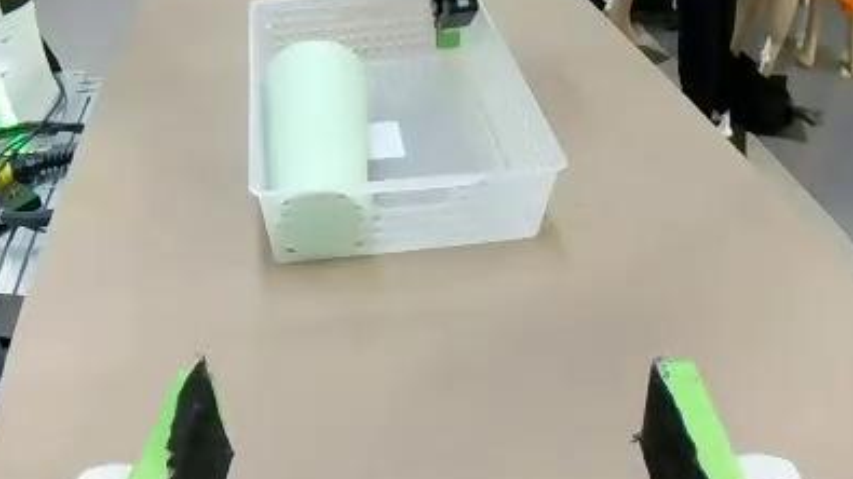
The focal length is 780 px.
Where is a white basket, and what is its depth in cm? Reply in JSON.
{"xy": [474, 178], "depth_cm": 50.7}
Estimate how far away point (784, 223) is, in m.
0.58
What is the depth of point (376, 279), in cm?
53.1
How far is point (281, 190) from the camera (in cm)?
49.1
